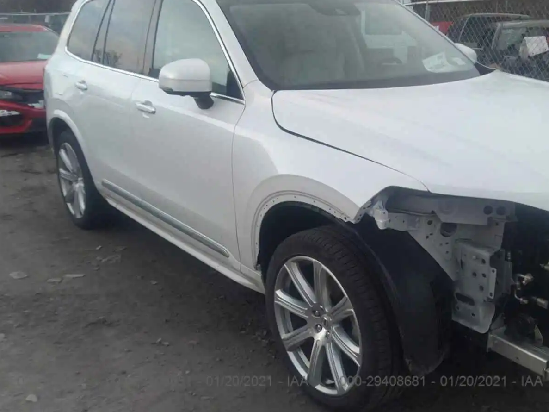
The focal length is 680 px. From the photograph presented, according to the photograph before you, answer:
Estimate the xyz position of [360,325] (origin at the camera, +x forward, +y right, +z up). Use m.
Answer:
(2.83, 0.36, -0.51)

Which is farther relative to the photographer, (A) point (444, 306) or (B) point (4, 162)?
(B) point (4, 162)

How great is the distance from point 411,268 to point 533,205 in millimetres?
561

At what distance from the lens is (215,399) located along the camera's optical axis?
340 centimetres

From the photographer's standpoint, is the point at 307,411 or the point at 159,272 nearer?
the point at 307,411

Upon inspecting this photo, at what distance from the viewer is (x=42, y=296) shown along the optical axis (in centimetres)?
474

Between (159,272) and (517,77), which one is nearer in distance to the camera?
(517,77)

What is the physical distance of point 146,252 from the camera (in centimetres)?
544

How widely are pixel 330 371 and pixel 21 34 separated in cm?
923

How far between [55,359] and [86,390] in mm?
433

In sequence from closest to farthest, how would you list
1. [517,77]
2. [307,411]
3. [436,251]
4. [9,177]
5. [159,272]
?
1. [436,251]
2. [307,411]
3. [517,77]
4. [159,272]
5. [9,177]

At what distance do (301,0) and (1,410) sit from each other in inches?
110

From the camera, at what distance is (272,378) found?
3566 mm

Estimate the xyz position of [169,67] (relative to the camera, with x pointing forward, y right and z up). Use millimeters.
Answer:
(3445, -519, 690)

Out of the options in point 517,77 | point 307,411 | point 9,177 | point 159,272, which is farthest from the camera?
point 9,177

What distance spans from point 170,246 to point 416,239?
316cm

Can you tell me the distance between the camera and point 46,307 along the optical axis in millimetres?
4572

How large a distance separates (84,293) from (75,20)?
2.34 m

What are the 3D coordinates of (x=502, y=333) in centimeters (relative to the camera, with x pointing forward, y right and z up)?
(273, 94, -53)

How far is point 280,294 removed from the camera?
10.9ft

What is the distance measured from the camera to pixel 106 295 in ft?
15.4

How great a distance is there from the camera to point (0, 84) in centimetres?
955

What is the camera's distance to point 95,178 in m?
5.33
